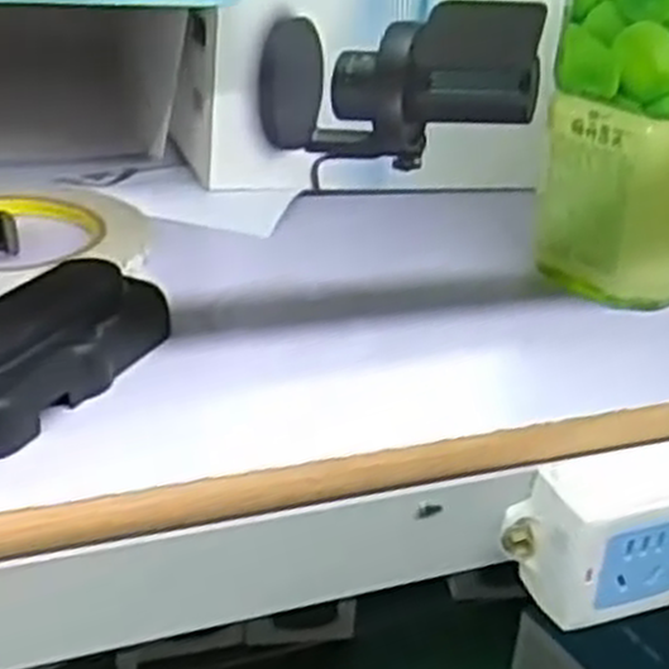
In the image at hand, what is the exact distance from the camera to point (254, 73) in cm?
48.7

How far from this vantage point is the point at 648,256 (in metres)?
0.415

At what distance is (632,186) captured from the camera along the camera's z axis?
40.3 cm

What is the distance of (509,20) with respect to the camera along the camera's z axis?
518 millimetres

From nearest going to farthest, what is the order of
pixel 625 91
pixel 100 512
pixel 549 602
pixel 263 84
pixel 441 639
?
pixel 100 512 < pixel 549 602 < pixel 625 91 < pixel 263 84 < pixel 441 639

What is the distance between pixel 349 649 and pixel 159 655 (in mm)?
199

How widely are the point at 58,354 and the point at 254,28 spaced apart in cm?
21.8

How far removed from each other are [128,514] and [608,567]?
161mm

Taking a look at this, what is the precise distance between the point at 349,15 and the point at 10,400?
0.877 ft

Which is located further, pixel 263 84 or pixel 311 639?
pixel 311 639

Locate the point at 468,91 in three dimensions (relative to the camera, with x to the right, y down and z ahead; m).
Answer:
(0.071, -0.128, 0.525)

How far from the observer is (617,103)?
15.60 inches

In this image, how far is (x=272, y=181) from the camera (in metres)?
0.508

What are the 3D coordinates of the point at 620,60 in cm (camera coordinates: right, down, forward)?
(11.3, -10.9, 39.0)

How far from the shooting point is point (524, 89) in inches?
21.03

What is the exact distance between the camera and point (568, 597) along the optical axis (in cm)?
34.4

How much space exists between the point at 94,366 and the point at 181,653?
80.6cm

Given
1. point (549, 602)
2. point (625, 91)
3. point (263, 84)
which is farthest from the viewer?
point (263, 84)

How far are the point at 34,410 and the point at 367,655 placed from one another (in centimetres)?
79.7

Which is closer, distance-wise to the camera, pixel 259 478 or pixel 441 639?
pixel 259 478

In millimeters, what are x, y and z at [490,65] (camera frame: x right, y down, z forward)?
(82, -143, 525)

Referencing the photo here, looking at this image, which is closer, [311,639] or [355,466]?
[355,466]

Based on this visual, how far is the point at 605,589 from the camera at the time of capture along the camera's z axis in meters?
0.346
